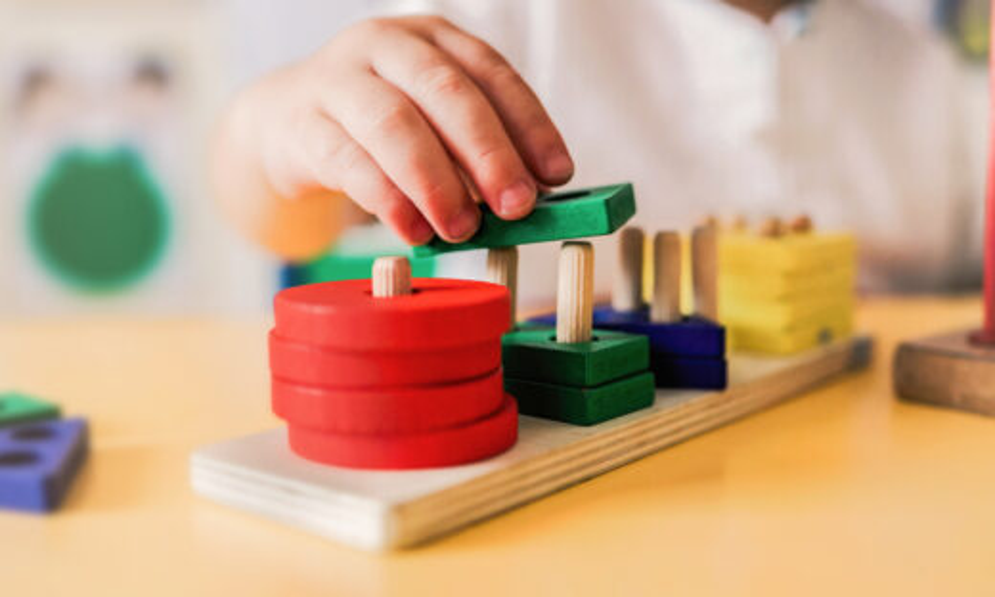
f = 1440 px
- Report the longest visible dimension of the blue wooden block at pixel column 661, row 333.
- Roughly 6.4 centimetres.
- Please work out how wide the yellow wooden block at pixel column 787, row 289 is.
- Roughly 5.1 centimetres.
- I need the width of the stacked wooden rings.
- Roughly 6.1 centimetres.
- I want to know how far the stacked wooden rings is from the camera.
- Roughly 37.6 centimetres.
